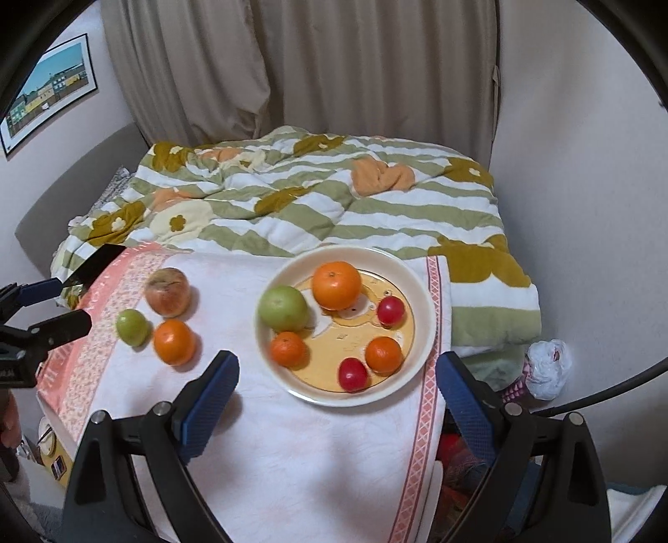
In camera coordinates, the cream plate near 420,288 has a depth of 283 mm.
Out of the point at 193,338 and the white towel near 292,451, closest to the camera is the white towel near 292,451.
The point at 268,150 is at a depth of 1017 mm.
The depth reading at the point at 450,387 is 94 mm.
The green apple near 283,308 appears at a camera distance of 262 mm.
